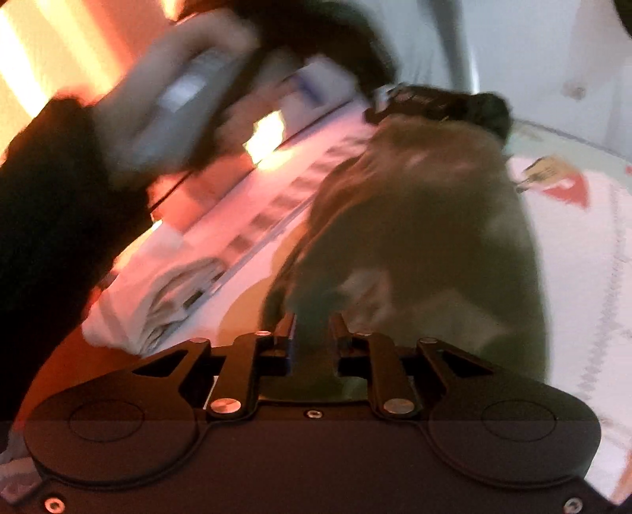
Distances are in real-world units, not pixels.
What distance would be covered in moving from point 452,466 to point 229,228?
47.9cm

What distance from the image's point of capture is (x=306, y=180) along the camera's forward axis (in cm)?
49.0

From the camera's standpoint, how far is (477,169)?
0.813ft

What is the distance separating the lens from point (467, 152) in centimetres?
26.7

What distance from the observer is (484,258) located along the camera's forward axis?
207 mm

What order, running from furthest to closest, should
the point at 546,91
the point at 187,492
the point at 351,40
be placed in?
the point at 546,91
the point at 351,40
the point at 187,492

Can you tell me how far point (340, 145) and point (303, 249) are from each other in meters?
0.322

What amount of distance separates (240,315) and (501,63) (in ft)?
4.794

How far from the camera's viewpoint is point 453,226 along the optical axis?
22.8 centimetres

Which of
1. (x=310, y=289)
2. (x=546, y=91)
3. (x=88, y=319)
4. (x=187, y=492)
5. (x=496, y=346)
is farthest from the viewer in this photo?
(x=546, y=91)

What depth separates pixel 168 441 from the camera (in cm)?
4.2

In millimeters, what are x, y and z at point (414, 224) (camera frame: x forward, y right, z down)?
(245, 82, -29)

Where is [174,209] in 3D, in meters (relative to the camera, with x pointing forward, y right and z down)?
(0.523, -0.281, -0.095)

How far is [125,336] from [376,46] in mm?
381

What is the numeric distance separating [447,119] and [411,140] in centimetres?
22.1

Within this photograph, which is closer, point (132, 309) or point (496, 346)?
point (496, 346)

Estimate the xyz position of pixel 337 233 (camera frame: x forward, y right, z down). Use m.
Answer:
(0.274, 0.017, -0.024)

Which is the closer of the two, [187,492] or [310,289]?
[187,492]

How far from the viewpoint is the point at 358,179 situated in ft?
0.983

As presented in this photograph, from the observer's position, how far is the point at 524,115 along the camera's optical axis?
106.0 centimetres

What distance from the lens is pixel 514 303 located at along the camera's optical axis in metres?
0.186

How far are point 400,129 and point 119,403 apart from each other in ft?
1.195

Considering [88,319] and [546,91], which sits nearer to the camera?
[88,319]
